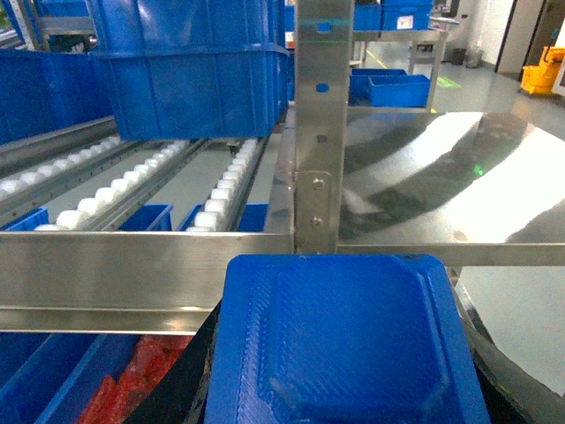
1. How much depth separates the surface at [325, 214] from the surface at [412, 240]?
[a] 3.2 centimetres
[b] 9.1 centimetres
[c] 5.4 centimetres
b
2. From the camera's point of view, which is nearer: the surface at [153, 287] or the surface at [443, 323]?
[a] the surface at [153, 287]
[b] the surface at [443, 323]
b
3. what's the real distance the surface at [325, 214] to the surface at [412, 240]
[a] 15.9 centimetres
[b] 40.8 centimetres
[c] 9.9 centimetres
[d] 25.4 centimetres
a
